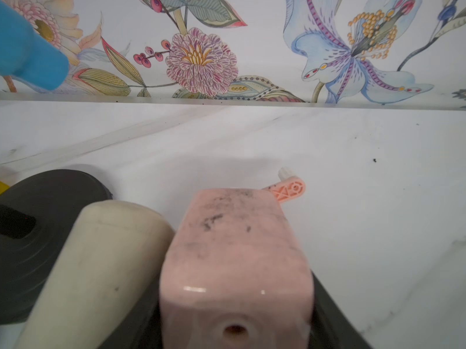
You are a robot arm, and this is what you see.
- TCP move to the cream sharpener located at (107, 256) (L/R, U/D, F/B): 1.9 inches to the left, 0.9 inches up and 0.3 inches back
